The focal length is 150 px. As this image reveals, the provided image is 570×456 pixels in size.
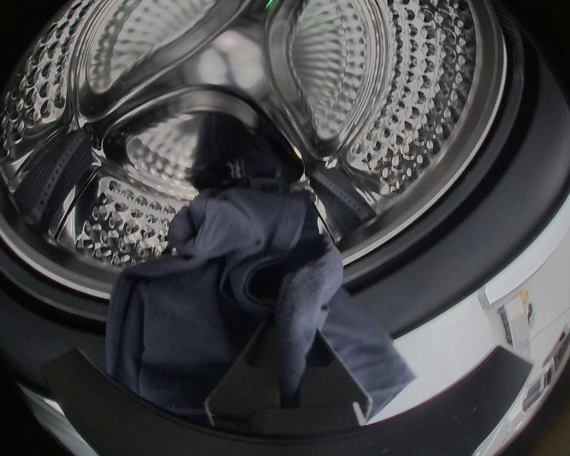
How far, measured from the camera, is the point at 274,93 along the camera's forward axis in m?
0.174

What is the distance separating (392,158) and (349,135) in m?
0.104

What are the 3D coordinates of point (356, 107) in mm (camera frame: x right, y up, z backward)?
(135, 226, -226)

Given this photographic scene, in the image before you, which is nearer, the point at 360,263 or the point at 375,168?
the point at 360,263

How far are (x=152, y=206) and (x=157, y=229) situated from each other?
0.047 m

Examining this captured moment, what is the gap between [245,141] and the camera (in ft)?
0.786

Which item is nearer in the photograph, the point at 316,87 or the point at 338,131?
the point at 316,87

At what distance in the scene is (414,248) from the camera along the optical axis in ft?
0.324

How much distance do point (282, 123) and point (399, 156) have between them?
7.50 inches

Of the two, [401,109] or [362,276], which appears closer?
[362,276]

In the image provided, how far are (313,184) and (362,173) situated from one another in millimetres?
93

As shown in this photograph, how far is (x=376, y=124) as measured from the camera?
21.5 centimetres

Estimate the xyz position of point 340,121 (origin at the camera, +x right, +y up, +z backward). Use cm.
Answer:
(10.5, 20.2, -24.8)

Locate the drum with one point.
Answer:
(356, 90)

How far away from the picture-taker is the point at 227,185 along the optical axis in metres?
0.302

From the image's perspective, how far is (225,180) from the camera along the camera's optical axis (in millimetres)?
301

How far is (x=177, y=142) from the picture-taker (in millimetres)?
199

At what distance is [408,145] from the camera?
0.572 feet
